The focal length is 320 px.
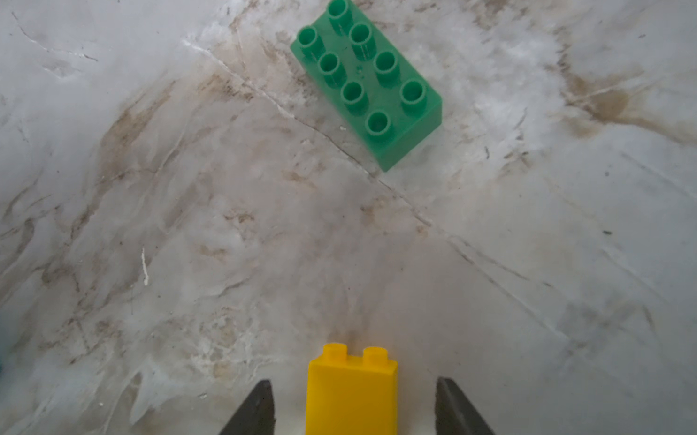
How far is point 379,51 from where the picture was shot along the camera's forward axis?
4.69 inches

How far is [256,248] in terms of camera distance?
5.84 inches

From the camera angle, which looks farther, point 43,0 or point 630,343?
point 43,0

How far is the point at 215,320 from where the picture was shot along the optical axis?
5.84 inches

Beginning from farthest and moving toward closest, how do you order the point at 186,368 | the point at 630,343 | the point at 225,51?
the point at 225,51
the point at 186,368
the point at 630,343

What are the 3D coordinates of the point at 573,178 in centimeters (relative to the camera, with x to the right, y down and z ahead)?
(8.5, -1.4, 11.6)

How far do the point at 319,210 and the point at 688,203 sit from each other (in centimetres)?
13.5

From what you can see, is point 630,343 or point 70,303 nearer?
point 630,343

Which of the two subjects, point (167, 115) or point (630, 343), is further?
point (167, 115)

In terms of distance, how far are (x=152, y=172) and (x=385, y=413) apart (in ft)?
0.522

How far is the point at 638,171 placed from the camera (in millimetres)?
111

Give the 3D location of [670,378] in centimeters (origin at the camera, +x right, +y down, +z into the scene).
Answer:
(10.5, 4.9, 10.0)

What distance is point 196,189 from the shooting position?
0.534ft

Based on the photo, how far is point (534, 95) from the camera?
0.125m

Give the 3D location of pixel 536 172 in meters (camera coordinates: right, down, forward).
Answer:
(0.073, -0.016, 0.120)

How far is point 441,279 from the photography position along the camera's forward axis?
0.407 feet

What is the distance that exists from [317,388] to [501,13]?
16.1 centimetres

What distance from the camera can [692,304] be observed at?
0.332 feet

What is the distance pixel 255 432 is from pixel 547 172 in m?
0.125

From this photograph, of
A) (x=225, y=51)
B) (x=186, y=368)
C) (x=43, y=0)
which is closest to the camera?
(x=186, y=368)

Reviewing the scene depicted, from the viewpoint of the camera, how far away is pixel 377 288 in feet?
0.428

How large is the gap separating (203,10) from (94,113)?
0.087 meters

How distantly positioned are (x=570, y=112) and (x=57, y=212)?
0.265 metres
